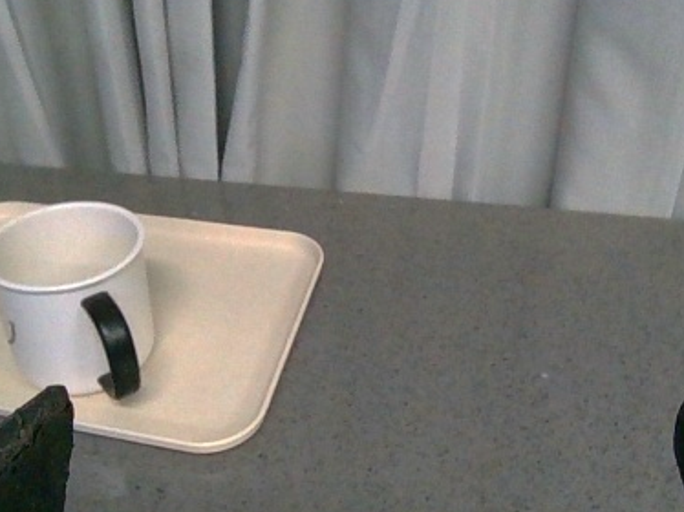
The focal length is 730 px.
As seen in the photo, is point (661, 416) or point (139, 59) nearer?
point (661, 416)

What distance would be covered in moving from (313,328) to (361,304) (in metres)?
0.043

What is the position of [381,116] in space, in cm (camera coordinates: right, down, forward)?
(3.2, -11.5, 59.8)

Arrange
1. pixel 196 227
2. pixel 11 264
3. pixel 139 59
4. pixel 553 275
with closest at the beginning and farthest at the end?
pixel 11 264
pixel 553 275
pixel 196 227
pixel 139 59

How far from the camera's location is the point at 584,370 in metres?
0.463

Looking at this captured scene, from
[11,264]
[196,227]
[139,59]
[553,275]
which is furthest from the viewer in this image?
[139,59]

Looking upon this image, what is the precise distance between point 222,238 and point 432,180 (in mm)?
187

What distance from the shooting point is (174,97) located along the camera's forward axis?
2.097 ft

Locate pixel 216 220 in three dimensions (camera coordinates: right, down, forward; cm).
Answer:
(-10.8, -3.1, 62.2)

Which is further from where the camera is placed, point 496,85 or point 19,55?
point 19,55

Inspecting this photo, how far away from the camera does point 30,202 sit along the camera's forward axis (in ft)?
2.095

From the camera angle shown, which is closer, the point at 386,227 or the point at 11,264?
the point at 11,264

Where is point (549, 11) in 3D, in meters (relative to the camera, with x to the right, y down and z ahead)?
(0.159, -0.188, 0.562)

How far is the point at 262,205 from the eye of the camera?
2.120ft

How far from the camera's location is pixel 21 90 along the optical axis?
65.5cm

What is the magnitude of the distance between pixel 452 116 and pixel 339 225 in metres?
0.130

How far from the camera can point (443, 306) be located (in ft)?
1.704

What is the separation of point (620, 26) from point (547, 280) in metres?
0.190

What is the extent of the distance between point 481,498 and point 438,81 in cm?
32.6

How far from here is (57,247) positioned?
17.71 inches

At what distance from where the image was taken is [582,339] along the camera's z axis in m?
0.490

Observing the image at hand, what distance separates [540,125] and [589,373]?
0.239 metres

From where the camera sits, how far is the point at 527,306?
1.710 feet
